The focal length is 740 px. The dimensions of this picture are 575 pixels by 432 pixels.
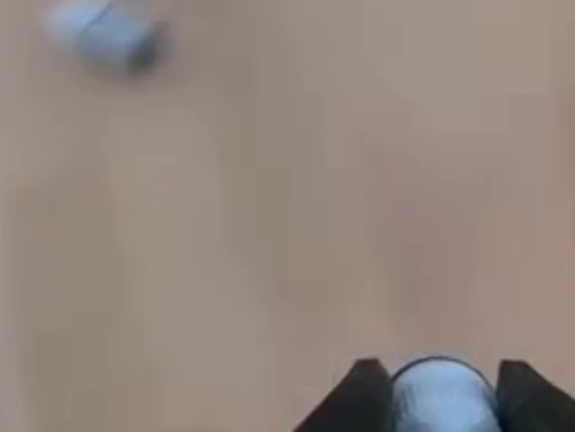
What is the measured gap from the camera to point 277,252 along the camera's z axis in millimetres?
291

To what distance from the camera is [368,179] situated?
29.8 cm

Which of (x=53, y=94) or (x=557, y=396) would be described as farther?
(x=53, y=94)

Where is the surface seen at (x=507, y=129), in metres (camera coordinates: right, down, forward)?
(0.091, -0.035, 0.299)

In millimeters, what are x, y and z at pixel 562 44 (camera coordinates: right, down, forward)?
(117, -73, 310)

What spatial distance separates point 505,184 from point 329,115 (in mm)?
77

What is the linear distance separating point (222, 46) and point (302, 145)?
0.187 ft

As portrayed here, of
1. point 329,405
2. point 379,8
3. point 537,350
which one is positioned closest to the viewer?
point 329,405

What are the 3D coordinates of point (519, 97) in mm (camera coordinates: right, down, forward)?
(96, -49, 303)

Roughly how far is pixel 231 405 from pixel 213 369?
15 millimetres

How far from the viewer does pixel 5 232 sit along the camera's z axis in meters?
0.305

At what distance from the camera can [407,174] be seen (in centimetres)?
29.6

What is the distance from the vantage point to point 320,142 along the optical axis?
0.305 m

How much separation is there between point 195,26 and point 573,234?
0.592 ft

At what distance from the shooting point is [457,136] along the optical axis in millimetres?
300

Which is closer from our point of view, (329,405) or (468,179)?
(329,405)

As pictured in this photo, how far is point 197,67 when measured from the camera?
0.322 metres

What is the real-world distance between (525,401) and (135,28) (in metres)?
0.258

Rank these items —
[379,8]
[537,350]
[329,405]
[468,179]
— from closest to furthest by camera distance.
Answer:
1. [329,405]
2. [537,350]
3. [468,179]
4. [379,8]

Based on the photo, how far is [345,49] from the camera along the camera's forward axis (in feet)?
1.044

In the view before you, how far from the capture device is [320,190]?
29.8 centimetres

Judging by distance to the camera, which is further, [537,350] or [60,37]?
[60,37]

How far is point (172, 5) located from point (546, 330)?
0.208 meters
